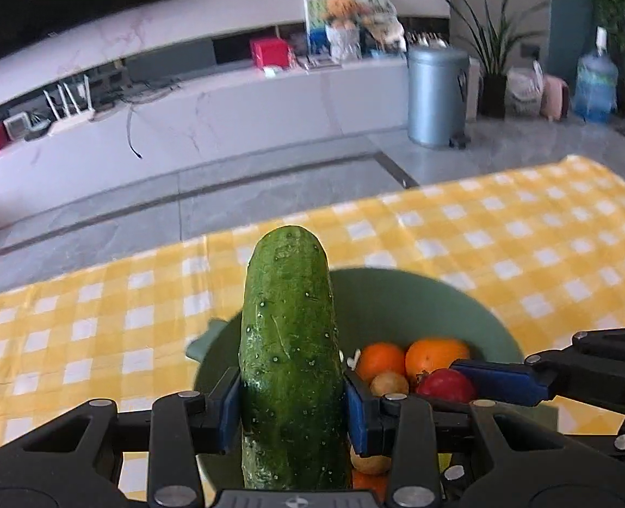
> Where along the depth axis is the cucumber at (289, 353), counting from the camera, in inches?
5.0 in.
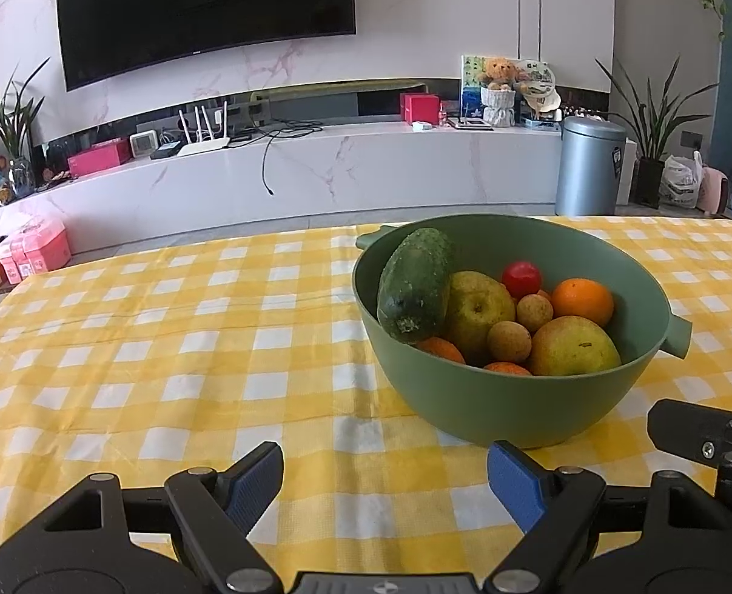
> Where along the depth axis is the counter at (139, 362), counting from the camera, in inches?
13.4 in.
